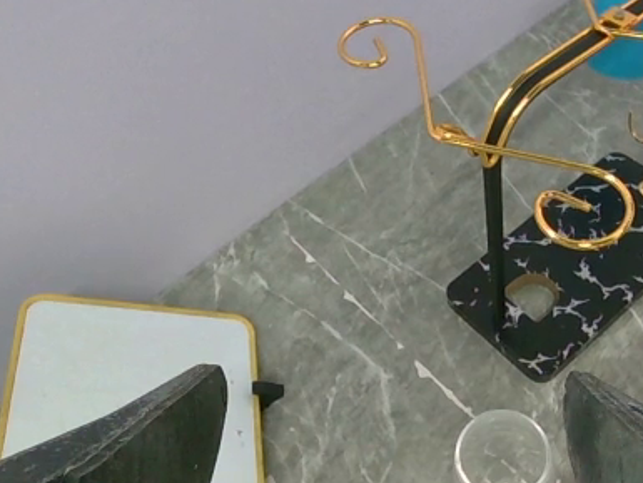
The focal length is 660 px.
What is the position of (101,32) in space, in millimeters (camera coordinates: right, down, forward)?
(-179, -170, 577)

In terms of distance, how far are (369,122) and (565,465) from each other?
18.32 inches

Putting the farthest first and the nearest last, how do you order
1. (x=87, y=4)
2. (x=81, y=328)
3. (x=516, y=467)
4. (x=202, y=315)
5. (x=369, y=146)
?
(x=369, y=146) → (x=202, y=315) → (x=81, y=328) → (x=87, y=4) → (x=516, y=467)

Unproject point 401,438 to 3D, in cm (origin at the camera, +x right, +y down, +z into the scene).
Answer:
(7.4, 18.2, 58.8)

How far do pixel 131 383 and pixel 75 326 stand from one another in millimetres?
74

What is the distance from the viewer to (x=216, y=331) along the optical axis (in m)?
0.66

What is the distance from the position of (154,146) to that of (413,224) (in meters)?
0.28

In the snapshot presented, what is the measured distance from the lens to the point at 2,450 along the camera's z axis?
1.714ft

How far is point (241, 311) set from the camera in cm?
72.3

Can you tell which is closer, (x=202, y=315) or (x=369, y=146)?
(x=202, y=315)

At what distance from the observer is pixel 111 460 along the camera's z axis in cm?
9.4

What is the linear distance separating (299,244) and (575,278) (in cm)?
30.8

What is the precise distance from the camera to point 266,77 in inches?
27.41

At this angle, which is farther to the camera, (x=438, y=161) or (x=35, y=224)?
(x=438, y=161)

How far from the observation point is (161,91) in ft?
2.09

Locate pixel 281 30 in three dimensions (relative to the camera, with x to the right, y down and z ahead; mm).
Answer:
(-38, -206, 674)

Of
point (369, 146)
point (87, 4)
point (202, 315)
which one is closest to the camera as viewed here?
point (87, 4)

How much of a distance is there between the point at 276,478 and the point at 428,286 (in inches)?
9.68

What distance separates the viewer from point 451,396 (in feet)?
1.96

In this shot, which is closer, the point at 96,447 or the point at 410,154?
the point at 96,447

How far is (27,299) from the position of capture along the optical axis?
24.13 inches

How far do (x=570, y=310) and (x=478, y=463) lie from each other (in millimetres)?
255

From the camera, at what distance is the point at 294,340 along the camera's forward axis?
2.242 feet
